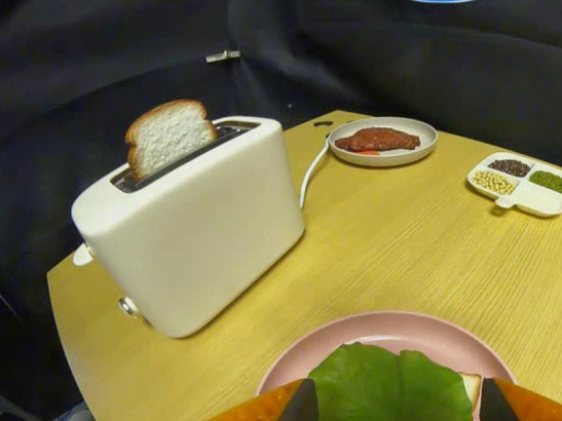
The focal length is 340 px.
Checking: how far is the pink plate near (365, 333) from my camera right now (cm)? 25.5
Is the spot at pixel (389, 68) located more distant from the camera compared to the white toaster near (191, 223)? Yep
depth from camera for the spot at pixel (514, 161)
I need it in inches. 17.5
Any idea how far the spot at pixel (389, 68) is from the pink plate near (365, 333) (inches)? 26.0
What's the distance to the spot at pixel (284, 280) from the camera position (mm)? 358
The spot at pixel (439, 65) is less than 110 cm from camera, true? Yep
